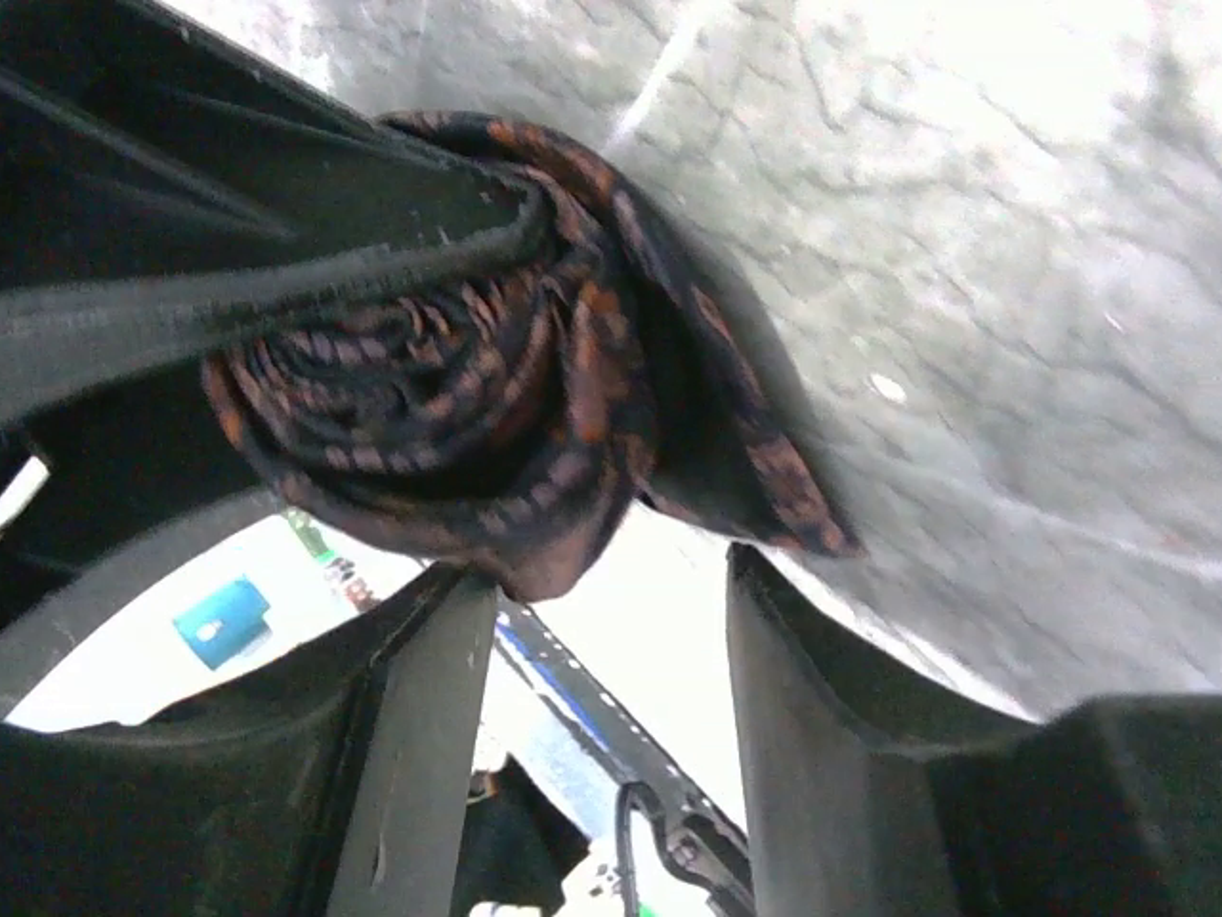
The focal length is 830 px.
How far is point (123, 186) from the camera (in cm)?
11.9
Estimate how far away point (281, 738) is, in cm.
6.3
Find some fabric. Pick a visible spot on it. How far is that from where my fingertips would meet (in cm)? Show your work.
Where the fingertips would meet: pixel (607, 559), depth ≈ 14.9 cm
Fabric: pixel (464, 419), depth ≈ 12.0 cm
Forward = object depth − fingertip depth = 12.0 − 14.9 = -2.9 cm
Right of the fingertips ≈ -2.0 cm
Down from the fingertips ≈ -2.4 cm
Total distance = √(forward² + right² + down²) = √((-2.9)² + (-2.0)² + (-2.4)²) = 4.3 cm
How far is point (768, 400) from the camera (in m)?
0.127
